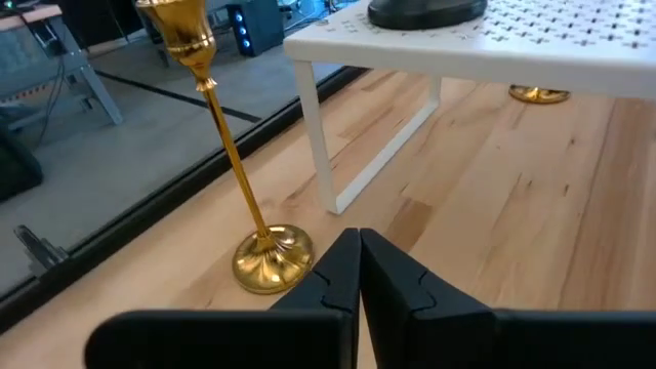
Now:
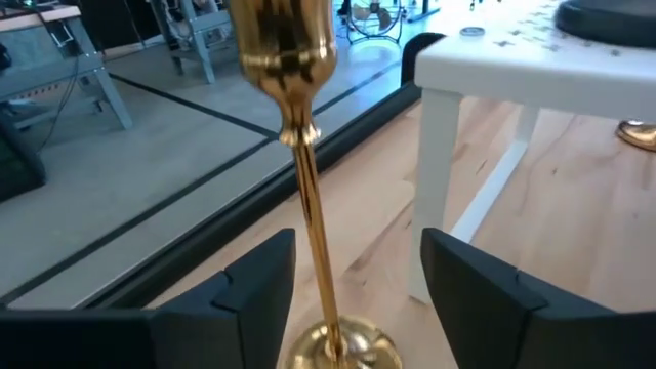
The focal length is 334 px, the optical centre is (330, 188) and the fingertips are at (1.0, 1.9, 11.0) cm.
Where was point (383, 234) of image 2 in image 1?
[314, 175]
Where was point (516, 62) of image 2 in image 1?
[338, 39]
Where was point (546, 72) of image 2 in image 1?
[357, 47]
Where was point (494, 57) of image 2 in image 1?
[325, 39]
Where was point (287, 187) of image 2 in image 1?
[245, 148]
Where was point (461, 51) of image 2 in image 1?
[309, 35]
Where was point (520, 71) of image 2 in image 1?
[341, 44]
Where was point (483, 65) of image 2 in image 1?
[320, 43]
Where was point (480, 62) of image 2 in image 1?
[318, 42]
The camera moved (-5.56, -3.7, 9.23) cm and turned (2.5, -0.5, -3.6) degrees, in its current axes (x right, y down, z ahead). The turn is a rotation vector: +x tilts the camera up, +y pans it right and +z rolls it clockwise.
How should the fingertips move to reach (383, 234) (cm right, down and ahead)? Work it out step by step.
Same point in image 1: (314, 175)
Lens distortion: small
With the camera's turn undone = (314, 175) rotated by (-2.5, 0.5, 3.6) degrees = (317, 189)
Shift in x = 317 - 383 = -66 px
Pixels from centre = 317 - 330 = -13 px
Depth = (focal length * move right - pixels from centre * move ahead) / shift = (334 * (-5.56) - (-13) * 9.23) / (-66) = (-1857.04 - (-119.99)) / (-66) = -1737.05 / (-66) = 26.3 cm
Right of the camera = (x - centre x) * depth / focal length = (383 - 330) * 26.3 / 334 = 4.2 cm
Down from the camera = (y - centre y) * depth / focal length = (234 - 188) * 26.3 / 334 = 3.6 cm
From the fingertips = (right, down, depth) - fingertips = (4.2, 3.6, 26.3) - (1.0, 1.9, 11.0) = (3.2, 1.7, 15.3) cm
Would the fingertips close on that exact spot? no
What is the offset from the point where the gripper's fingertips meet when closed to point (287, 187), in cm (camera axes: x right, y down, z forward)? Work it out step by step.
Same point in image 1: (245, 148)
Lens distortion: small
With the camera's turn undone = (245, 148) rotated by (-2.5, 0.5, 3.6) degrees = (251, 158)
Shift in x = 251 - 287 = -36 px
Pixels from centre = 251 - 330 = -79 px
Depth = (focal length * move right - pixels from centre * move ahead) / shift = (334 * (-5.56) - (-79) * 9.23) / (-36) = (-1857.04 - (-729.17)) / (-36) = -1127.87 / (-36) = 31.3 cm
Right of the camera = (x - centre x) * depth / focal length = (287 - 330) * 31.3 / 334 = -4.0 cm
Down from the camera = (y - centre y) * depth / focal length = (187 - 188) * 31.3 / 334 = -0.1 cm
From the fingertips = (right, down, depth) - fingertips = (-4.0, -0.1, 31.3) - (1.0, 1.9, 11.0) = (-5.0, -2.0, 20.3) cm
Would the fingertips close on that exact spot? no
